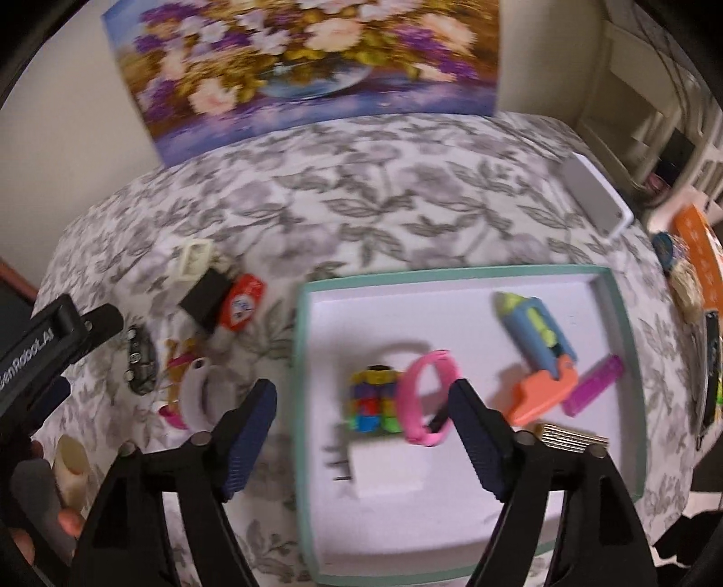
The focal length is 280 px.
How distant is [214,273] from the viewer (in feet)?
0.75

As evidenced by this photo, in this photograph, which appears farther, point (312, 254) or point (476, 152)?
point (476, 152)

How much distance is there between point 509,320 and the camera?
196 mm

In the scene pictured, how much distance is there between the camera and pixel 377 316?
220 millimetres

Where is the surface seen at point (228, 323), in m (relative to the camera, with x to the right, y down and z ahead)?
(-0.110, 0.011, 0.214)

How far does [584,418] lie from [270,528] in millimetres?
274

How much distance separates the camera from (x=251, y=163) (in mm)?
325

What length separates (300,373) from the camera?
186mm

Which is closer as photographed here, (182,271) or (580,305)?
(580,305)

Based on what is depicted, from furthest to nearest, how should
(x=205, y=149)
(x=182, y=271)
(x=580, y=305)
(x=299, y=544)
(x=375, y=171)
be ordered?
(x=205, y=149) > (x=375, y=171) > (x=182, y=271) > (x=580, y=305) > (x=299, y=544)

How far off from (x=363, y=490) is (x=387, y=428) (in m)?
0.05

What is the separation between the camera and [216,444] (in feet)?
0.23

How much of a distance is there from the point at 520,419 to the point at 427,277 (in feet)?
0.41

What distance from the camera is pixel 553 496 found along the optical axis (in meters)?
0.14

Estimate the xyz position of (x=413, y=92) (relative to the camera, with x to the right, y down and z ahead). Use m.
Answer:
(0.078, -0.319, 0.308)

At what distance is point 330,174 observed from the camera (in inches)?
11.48

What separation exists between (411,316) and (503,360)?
0.08m

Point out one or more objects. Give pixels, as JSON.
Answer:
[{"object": "teal-rimmed tray", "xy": [625, 360]}, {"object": "pink band", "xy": [427, 397]}]
